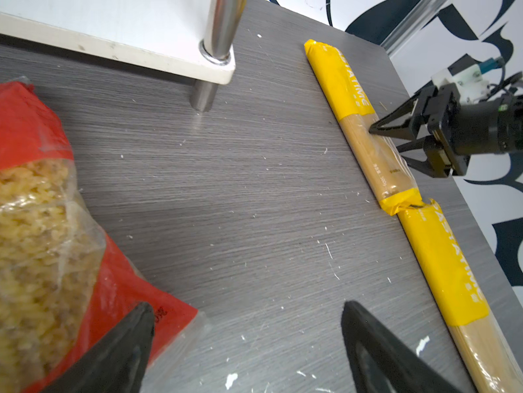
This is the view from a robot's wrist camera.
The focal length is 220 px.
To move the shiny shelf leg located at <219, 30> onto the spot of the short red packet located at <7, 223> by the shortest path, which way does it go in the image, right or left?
Left

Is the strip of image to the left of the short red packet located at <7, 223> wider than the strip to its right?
No

